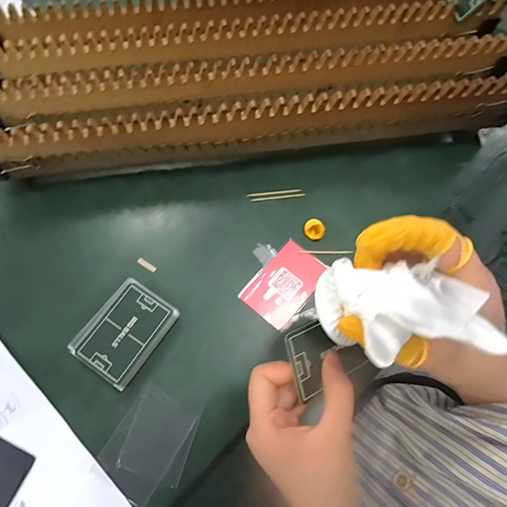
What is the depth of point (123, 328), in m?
0.314
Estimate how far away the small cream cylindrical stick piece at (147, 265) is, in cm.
35.3
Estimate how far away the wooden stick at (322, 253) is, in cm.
35.6
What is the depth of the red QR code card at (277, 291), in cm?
34.7
